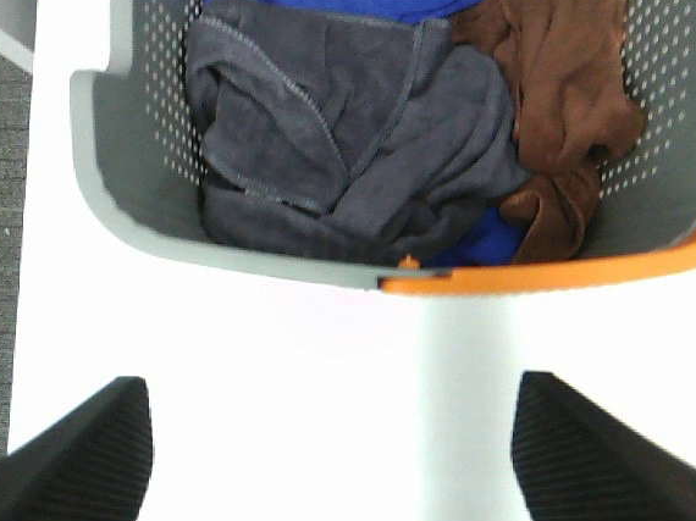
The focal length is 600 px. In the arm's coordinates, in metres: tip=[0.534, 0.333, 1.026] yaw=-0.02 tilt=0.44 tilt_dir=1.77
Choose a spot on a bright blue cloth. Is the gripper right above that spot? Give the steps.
Bright blue cloth: pixel (489, 243)
Spot straight below the gripper: (365, 331)
Gap right in the image ≈ 0.070 m
Gap up in the image ≈ 0.055 m
Image right, in the arm's axes = (cos(yaw), sin(yaw)) = (cos(-0.02), sin(-0.02)) = (1.000, -0.020)
Image up, in the arm's axes = (-sin(yaw), cos(yaw)) = (0.020, 1.000)
Move = gap right · image right + gap up · image up = 0.070 · (1.000, -0.020) + 0.055 · (0.020, 1.000) = (0.071, 0.054) m
Goal = tip + move = (0.534, 0.333) + (0.071, 0.054) = (0.605, 0.387) m
Length of the move = √(0.071² + 0.054²) = 0.089 m
Lined up (within 0.02 m)? 0.089 ≥ 0.02, so no
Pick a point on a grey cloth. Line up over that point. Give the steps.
Grey cloth: pixel (346, 139)
Spot straight below the gripper: (365, 331)
Gap right in the image ≈ -0.013 m
Gap up in the image ≈ 0.119 m
Image right, in the arm's axes = (cos(yaw), sin(yaw)) = (cos(-0.02), sin(-0.02)) = (1.000, -0.020)
Image up, in the arm's axes = (-sin(yaw), cos(yaw)) = (0.020, 1.000)
Move = gap right · image right + gap up · image up = -0.013 · (1.000, -0.020) + 0.119 · (0.020, 1.000) = (-0.011, 0.119) m
Goal = tip + move = (0.534, 0.333) + (-0.011, 0.119) = (0.523, 0.452) m
Length of the move = √((-0.011)² + 0.119²) = 0.120 m
Lined up already (within 0.02 m)? 0.120 ≥ 0.02, so no
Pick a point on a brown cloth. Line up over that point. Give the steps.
Brown cloth: pixel (565, 103)
Spot straight below the gripper: (365, 331)
Gap right in the image ≈ 0.106 m
Gap up in the image ≈ 0.130 m
Image right, in the arm's axes = (cos(yaw), sin(yaw)) = (cos(-0.02), sin(-0.02)) = (1.000, -0.020)
Image up, in the arm's axes = (-sin(yaw), cos(yaw)) = (0.020, 1.000)
Move = gap right · image right + gap up · image up = 0.106 · (1.000, -0.020) + 0.130 · (0.020, 1.000) = (0.109, 0.128) m
Goal = tip + move = (0.534, 0.333) + (0.109, 0.128) = (0.643, 0.461) m
Length of the move = √(0.109² + 0.128²) = 0.168 m
Lined up already (within 0.02 m)? 0.168 ≥ 0.02, so no
